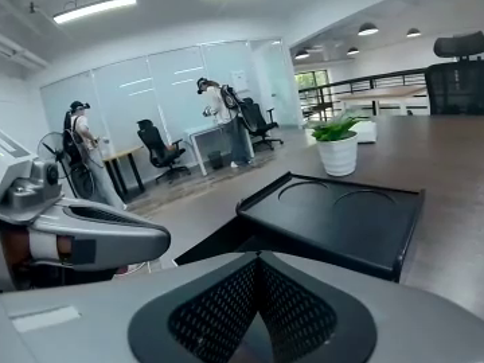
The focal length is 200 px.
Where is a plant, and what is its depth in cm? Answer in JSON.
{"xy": [334, 131], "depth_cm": 46.6}
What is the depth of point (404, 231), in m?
0.184
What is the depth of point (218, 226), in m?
0.409
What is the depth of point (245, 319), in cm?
8.5
